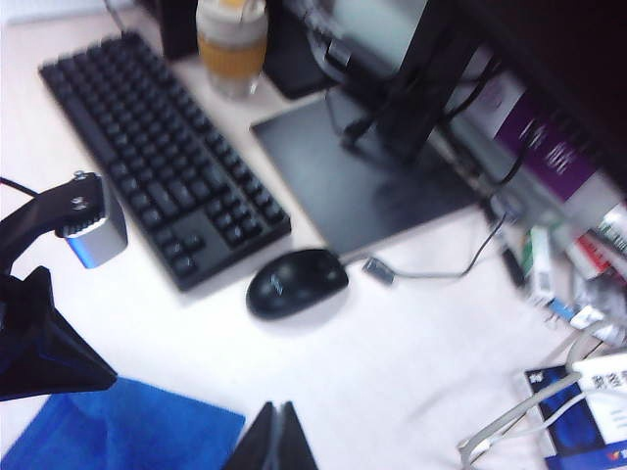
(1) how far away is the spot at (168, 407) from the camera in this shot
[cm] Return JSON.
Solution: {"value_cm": 36.7}
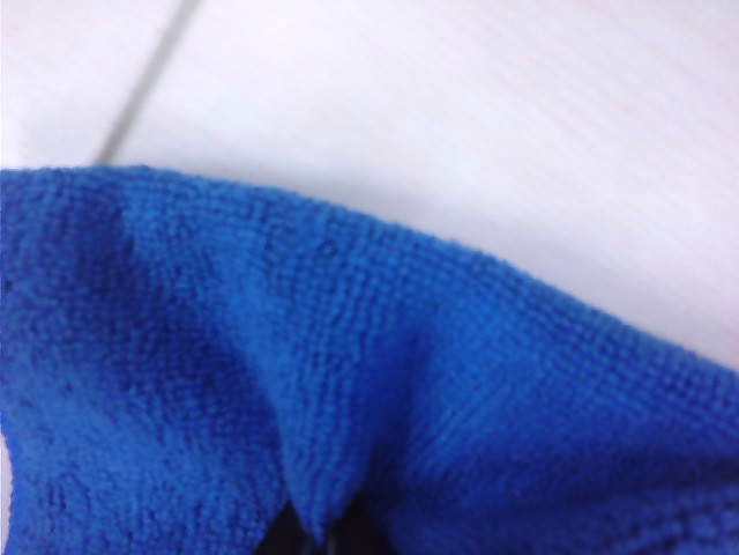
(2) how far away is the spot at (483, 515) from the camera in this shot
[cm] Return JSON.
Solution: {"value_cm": 8.9}
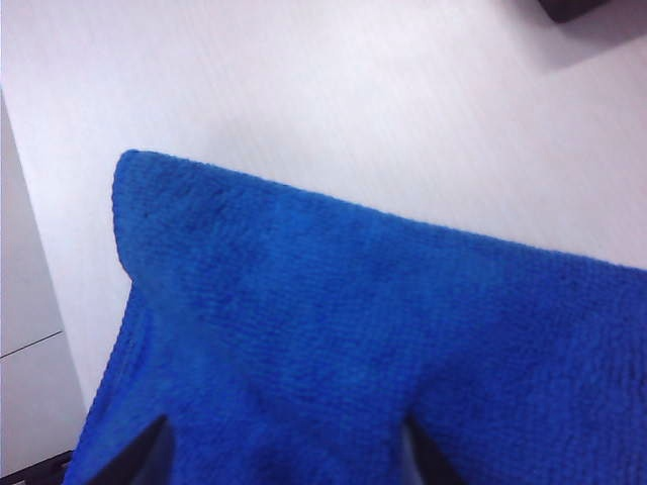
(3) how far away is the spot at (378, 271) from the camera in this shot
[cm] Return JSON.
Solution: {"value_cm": 13.5}
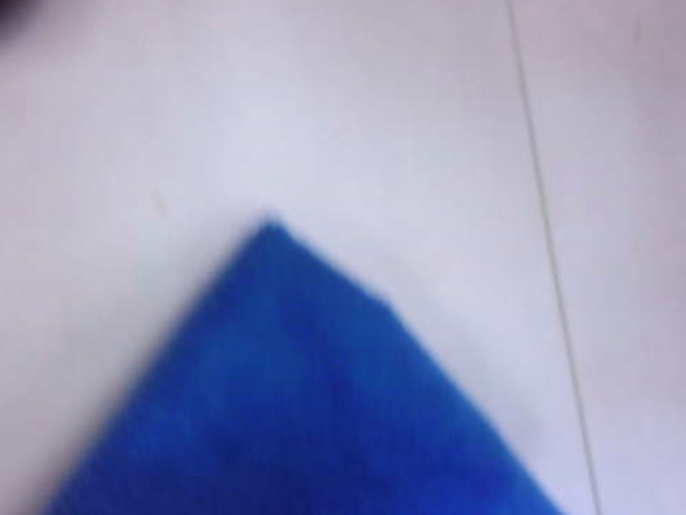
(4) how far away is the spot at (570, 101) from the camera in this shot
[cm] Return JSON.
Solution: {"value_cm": 31.9}
